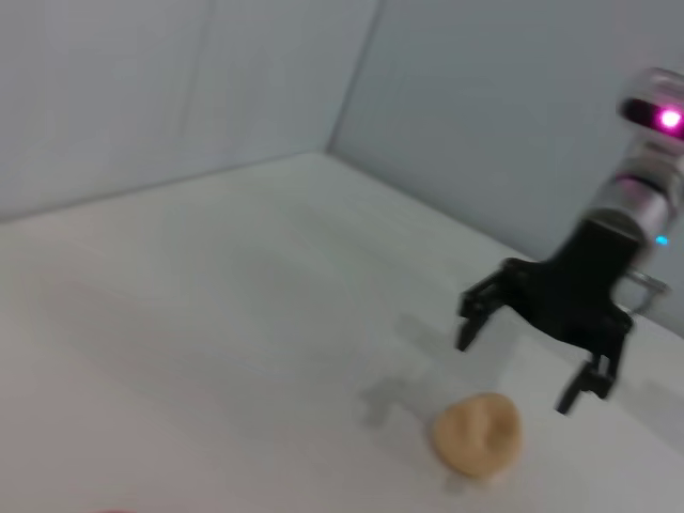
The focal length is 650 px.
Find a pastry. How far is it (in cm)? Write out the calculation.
Position in the image: (478, 433)
Edges: (441, 460), (517, 411)
Span in pixels = √((517 - 441)² + (460 - 411)²) = 90 px
Actual span ≈ 6.3 cm
Depth = focal length × actual span / span in pixels = 650 × 6.3 / 90 = 45.5 cm
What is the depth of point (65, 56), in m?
0.481
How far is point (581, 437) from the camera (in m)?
0.561
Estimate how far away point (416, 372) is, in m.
0.550
